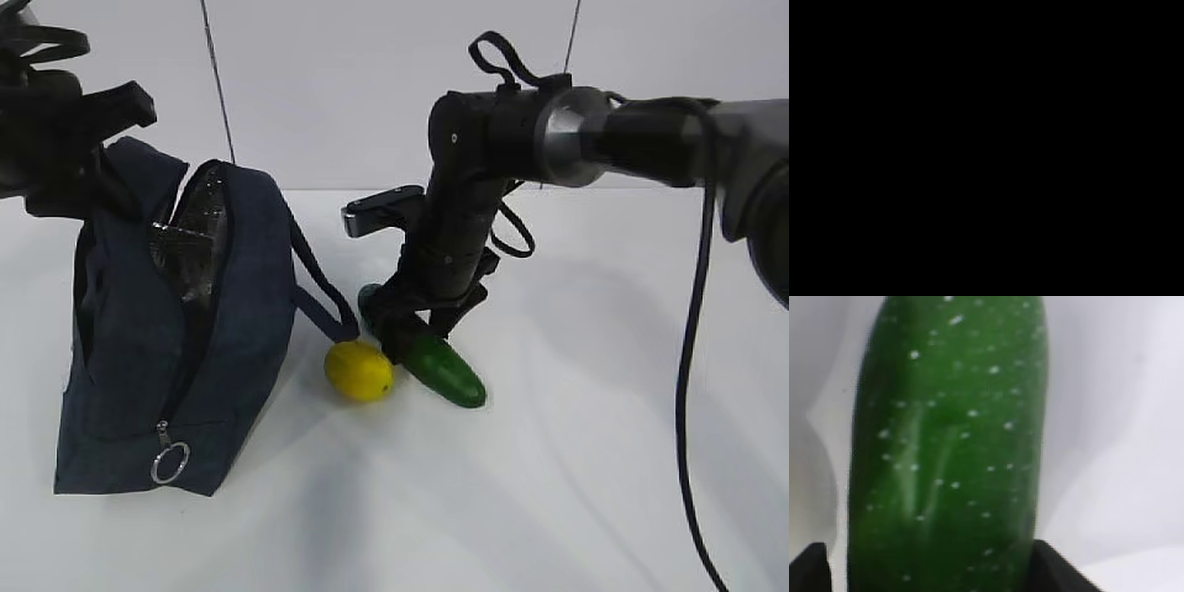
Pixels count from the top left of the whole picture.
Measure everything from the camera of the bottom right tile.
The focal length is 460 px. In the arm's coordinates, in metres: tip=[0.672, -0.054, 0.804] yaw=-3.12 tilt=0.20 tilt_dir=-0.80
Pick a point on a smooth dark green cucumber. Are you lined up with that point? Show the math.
Smooth dark green cucumber: pixel (945, 504)
Where the gripper would land: (923, 573)
Gap right in the picture ≈ 0.007 m
Gap up in the picture ≈ 0.027 m
Picture right, in the arm's axes = (cos(yaw), sin(yaw)) = (cos(-3.12), sin(-3.12)) = (-1.000, -0.022)
Picture up, in the arm's axes = (-sin(yaw), cos(yaw)) = (0.022, -1.000)
Move = gap right × picture right + gap up × picture up = 0.007 × (-1.000, -0.022) + 0.027 × (0.022, -1.000) = (-0.006, -0.027) m
New position = tip + move = (0.672, -0.054) + (-0.006, -0.027) = (0.666, -0.081) m
Distance to move = √((-0.006)² + (-0.027)²) = 0.028 m
Lined up (within 0.02 m)? 0.028 ≥ 0.02, so no
